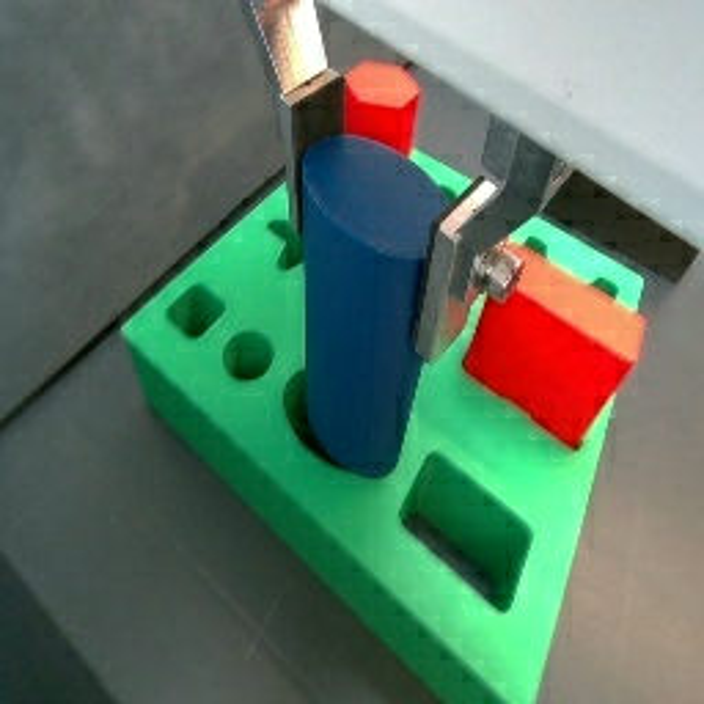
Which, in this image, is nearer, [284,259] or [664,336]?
[284,259]

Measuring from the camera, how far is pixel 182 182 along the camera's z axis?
1.077 ft

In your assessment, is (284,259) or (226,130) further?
(226,130)

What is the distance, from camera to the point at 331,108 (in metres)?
0.140

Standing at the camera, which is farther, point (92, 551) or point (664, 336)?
point (664, 336)

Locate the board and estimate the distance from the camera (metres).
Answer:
[331, 523], 0.185 metres

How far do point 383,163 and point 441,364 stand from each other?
0.113 metres

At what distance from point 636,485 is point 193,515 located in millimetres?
263

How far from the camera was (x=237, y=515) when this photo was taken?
0.773ft

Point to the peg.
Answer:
(358, 303)

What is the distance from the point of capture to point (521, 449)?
210 millimetres

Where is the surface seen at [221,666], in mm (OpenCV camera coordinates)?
(-57, 109, 199)

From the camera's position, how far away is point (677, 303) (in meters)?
0.348

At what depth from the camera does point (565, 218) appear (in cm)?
39.1

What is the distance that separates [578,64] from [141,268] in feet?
0.992

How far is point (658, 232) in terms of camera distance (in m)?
0.352

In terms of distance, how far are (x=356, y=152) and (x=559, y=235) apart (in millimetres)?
216

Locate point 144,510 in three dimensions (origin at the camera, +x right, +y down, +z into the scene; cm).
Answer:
(-10.9, 6.4, 23.4)

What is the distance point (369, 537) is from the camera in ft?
0.602
